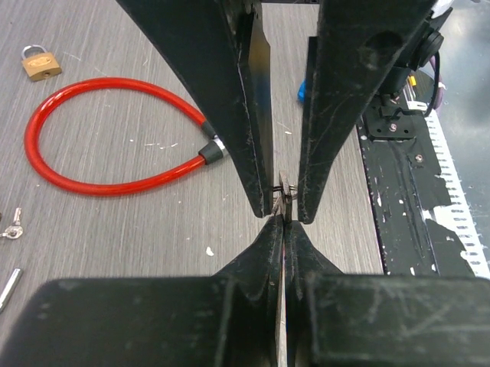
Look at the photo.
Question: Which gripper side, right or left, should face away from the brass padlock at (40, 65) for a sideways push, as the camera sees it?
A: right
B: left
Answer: A

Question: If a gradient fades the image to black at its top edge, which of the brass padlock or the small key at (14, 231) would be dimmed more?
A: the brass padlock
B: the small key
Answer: A

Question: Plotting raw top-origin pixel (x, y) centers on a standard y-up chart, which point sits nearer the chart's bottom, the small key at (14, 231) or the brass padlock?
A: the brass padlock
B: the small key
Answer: A

